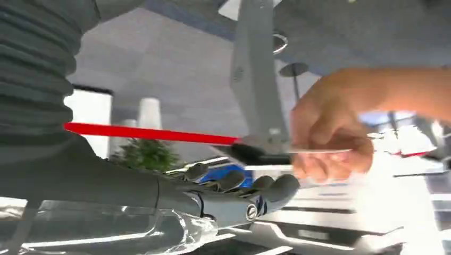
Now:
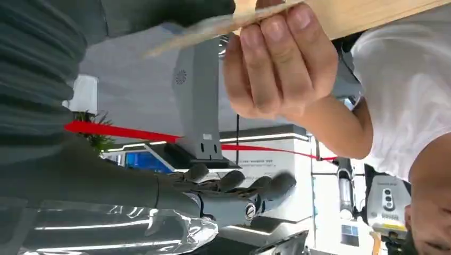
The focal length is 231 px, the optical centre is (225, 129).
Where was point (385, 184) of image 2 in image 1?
out of view
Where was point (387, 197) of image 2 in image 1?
out of view
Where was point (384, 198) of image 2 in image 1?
out of view
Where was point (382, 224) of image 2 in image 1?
out of view
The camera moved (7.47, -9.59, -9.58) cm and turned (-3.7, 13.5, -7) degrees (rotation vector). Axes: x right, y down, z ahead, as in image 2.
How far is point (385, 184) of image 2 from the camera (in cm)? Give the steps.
Same point in image 1: out of view, so can't triangulate
Depth by eye: about 154.7 cm
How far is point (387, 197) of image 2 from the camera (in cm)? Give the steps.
Same point in image 1: out of view, so can't triangulate
Depth by eye: about 152.5 cm
